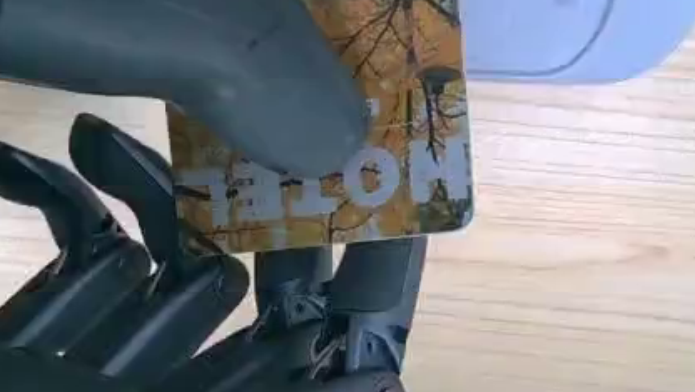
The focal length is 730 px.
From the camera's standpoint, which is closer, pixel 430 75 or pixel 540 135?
pixel 430 75

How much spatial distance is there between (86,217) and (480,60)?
97mm

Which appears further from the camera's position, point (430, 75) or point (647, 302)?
point (647, 302)

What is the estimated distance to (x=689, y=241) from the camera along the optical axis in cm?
24.7

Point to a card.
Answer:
[410, 52]

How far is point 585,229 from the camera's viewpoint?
0.813ft

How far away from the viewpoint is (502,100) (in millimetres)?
216

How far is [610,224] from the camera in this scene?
245mm

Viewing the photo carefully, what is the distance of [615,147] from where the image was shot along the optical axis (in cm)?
22.3

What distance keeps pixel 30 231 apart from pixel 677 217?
0.767 feet

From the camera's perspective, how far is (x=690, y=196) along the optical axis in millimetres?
233

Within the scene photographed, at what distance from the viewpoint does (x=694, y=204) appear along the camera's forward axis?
236 millimetres

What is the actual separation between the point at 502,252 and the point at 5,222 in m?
0.186

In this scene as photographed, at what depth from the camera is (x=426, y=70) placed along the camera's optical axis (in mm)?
132

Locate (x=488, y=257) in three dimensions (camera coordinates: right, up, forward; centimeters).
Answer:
(5.1, -2.3, 26.1)

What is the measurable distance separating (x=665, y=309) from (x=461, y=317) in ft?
0.252

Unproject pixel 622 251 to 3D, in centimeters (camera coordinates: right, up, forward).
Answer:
(9.7, -2.0, 25.3)
